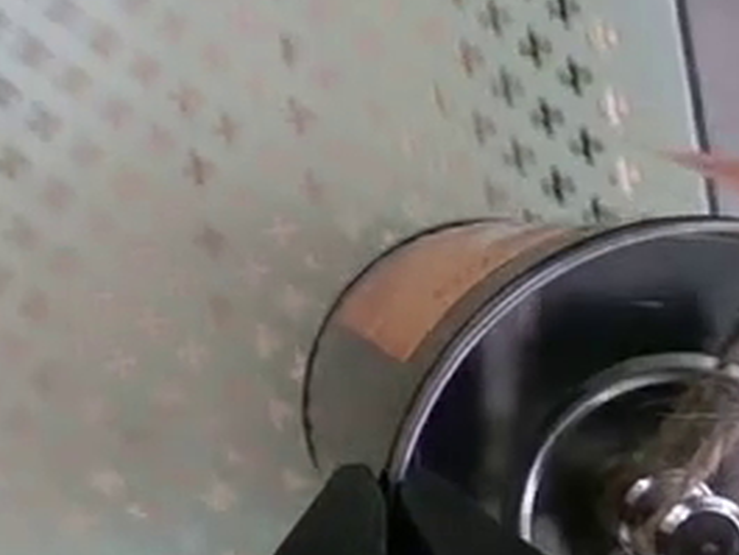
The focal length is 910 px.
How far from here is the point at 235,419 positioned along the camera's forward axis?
19.5 centimetres

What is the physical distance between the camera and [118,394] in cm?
19.2

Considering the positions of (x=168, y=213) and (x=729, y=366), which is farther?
(x=168, y=213)

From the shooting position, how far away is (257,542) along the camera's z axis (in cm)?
19.4

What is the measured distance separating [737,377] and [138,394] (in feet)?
0.40

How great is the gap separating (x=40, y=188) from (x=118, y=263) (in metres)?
0.02

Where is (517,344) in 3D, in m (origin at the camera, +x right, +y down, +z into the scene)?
(0.019, 0.009, 0.117)

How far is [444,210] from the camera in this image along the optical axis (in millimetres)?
204

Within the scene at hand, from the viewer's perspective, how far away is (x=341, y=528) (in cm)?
8.4

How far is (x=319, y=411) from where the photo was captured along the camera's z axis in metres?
0.17

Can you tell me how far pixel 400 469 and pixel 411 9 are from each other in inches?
5.25

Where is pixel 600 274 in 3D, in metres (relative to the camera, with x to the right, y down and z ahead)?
(0.029, 0.000, 0.118)

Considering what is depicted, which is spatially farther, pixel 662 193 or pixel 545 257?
pixel 662 193

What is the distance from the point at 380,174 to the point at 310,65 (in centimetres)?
2.8

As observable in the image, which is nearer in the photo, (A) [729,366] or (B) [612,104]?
(A) [729,366]

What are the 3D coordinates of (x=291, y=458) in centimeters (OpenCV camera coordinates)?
(-1.7, 4.0, 19.6)

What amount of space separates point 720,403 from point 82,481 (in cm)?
13.2

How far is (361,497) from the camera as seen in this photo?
0.09m

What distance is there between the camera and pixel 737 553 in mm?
118

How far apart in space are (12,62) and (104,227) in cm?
4.1

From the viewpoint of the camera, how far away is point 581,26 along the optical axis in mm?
210
